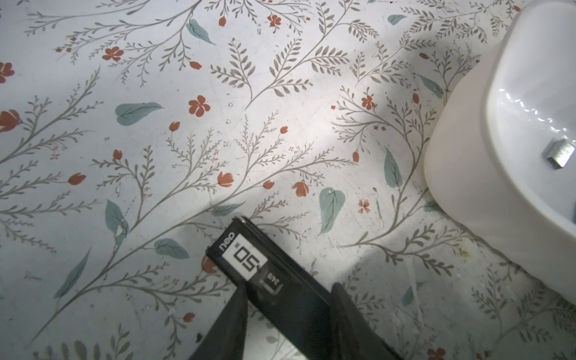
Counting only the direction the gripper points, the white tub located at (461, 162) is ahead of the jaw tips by 50 mm.
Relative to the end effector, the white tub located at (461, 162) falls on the right.
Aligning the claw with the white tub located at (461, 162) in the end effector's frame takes 105 mm to the right and 43 mm up.
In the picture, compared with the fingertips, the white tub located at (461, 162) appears higher.
